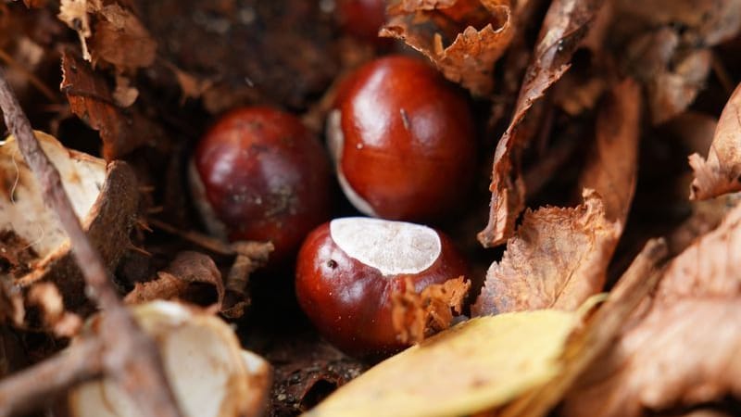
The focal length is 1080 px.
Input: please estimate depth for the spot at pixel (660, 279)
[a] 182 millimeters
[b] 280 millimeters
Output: a
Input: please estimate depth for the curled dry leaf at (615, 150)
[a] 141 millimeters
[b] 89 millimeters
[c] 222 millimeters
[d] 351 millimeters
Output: c
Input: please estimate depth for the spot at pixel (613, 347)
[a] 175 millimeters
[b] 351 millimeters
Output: a
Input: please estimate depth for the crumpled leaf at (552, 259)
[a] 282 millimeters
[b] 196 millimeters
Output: b
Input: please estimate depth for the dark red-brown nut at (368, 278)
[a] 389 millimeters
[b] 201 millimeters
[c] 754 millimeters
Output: b
